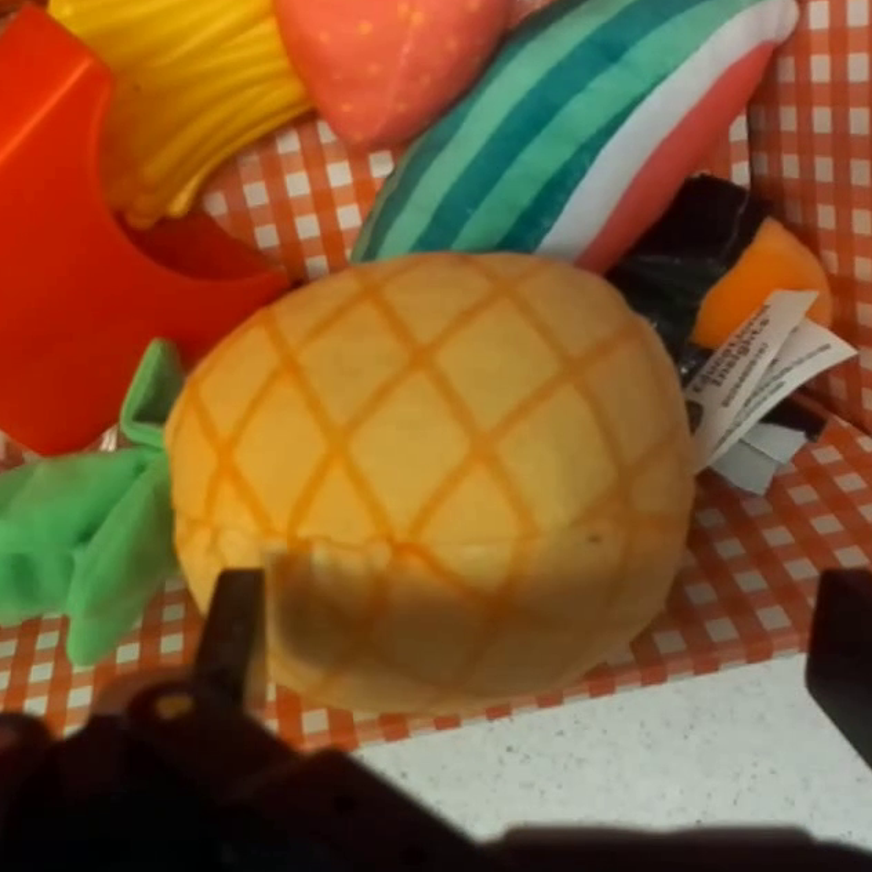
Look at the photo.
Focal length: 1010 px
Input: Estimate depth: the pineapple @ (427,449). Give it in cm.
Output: 15.3
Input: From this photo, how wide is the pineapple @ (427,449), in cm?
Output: 9.0
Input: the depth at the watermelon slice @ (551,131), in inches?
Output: 7.5
